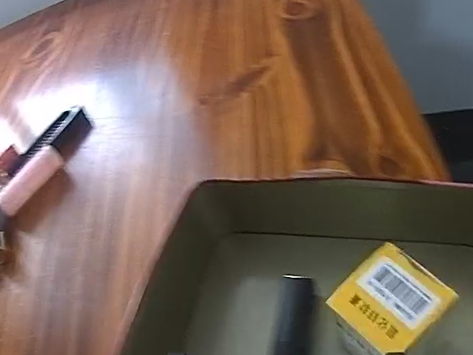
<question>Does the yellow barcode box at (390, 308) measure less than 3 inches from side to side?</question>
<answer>yes</answer>
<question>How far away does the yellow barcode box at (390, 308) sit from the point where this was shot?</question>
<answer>20.7 centimeters</answer>
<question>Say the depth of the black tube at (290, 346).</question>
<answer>24.4 centimeters</answer>
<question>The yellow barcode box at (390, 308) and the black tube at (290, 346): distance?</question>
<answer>6.3 centimeters</answer>
